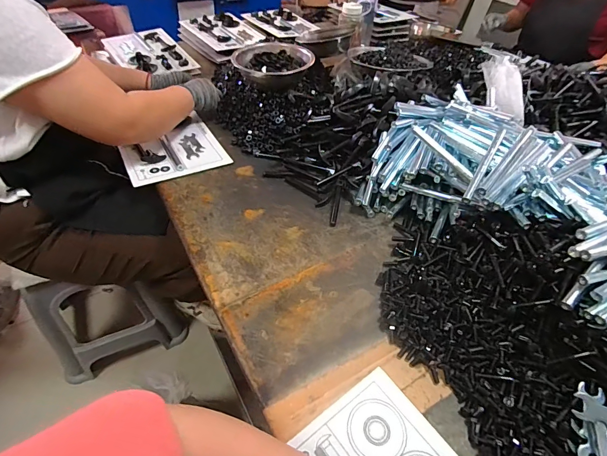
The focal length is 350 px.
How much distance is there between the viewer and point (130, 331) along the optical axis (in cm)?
118.9

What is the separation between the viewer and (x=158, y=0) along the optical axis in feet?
6.582

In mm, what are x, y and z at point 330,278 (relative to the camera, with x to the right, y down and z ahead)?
(48, 88, 610)

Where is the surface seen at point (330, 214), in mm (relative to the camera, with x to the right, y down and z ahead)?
(56, -27, 722)

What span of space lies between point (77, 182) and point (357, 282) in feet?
2.158

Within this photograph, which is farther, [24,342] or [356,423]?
[24,342]

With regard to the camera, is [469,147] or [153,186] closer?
[469,147]

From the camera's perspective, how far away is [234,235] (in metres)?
0.676

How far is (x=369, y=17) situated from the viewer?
1345 millimetres

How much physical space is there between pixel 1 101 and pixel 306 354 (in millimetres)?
680

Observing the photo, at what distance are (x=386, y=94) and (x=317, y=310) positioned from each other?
51.8cm

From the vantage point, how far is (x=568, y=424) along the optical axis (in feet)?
1.397

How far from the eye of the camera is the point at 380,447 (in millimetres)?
426

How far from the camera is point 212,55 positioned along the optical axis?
4.192 feet

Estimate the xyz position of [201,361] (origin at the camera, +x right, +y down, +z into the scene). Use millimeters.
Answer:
(-381, 500, 1306)

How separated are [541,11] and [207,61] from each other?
1.484 metres

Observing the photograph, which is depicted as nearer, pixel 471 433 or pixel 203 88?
pixel 471 433

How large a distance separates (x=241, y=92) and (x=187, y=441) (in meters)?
0.893

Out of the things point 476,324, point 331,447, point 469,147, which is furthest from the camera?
point 469,147

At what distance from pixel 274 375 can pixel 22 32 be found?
0.675 m

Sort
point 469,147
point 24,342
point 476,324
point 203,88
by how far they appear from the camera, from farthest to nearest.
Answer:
point 24,342
point 203,88
point 469,147
point 476,324

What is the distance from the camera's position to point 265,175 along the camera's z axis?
0.823m

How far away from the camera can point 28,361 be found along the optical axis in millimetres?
1297
